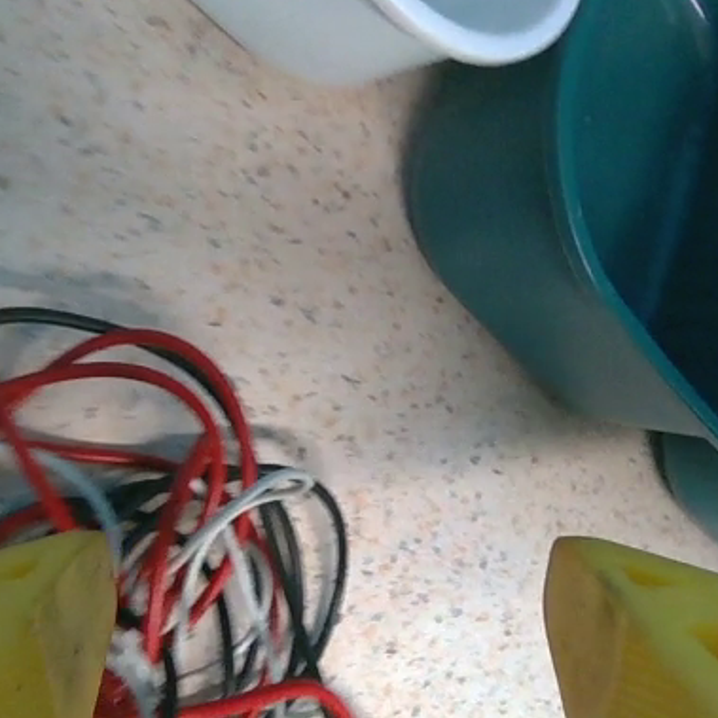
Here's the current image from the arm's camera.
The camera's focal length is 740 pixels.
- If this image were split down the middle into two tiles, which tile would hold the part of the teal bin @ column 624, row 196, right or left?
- Right
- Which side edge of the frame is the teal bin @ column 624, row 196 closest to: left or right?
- Right
